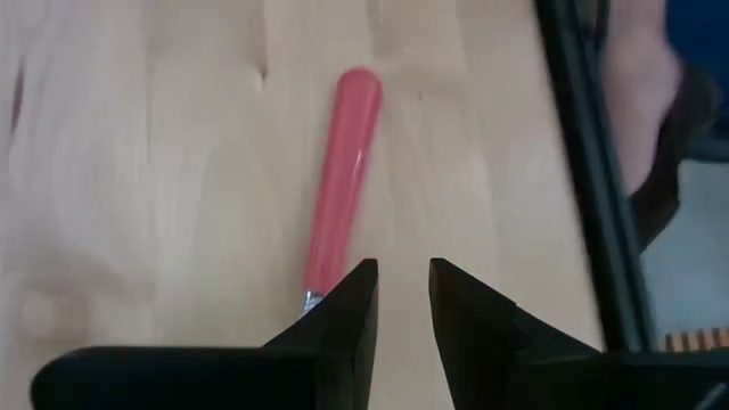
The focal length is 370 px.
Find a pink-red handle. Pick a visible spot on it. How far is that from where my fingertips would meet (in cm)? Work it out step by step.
Where the fingertips would meet: at (401, 273), depth ≈ 11.0 cm
Pink-red handle: at (341, 181), depth ≈ 15.4 cm
Forward = object depth − fingertip depth = 15.4 − 11.0 = 4.4 cm
Right of the fingertips ≈ -2.1 cm
Down from the fingertips ≈ -3.0 cm
Straight-line distance = √(forward² + right² + down²) = √(4.4² + (-2.1)² + (-3.0)²) = 5.7 cm
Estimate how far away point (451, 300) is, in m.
0.084
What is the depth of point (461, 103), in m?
0.181
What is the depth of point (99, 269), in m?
0.134
